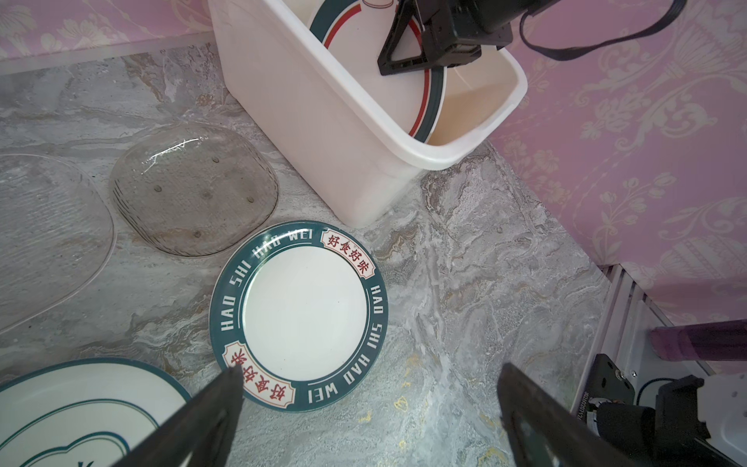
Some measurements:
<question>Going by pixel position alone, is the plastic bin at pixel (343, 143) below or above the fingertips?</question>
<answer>above</answer>
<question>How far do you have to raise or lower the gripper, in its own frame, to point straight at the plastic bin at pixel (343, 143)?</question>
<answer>up by 4.6 centimeters</answer>
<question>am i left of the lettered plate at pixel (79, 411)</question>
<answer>no</answer>
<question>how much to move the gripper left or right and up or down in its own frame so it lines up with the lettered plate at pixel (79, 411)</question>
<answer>left by 22.1 centimeters, down by 11.6 centimeters</answer>
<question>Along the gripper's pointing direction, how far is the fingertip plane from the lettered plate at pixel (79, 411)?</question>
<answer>5.6 centimeters</answer>
